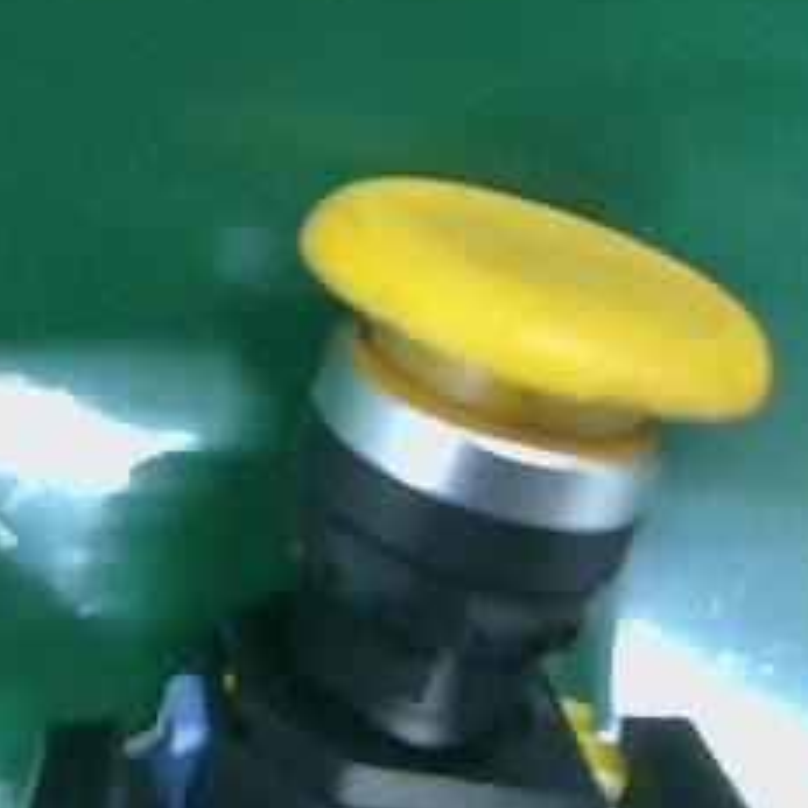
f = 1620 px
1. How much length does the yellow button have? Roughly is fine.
0.04 m
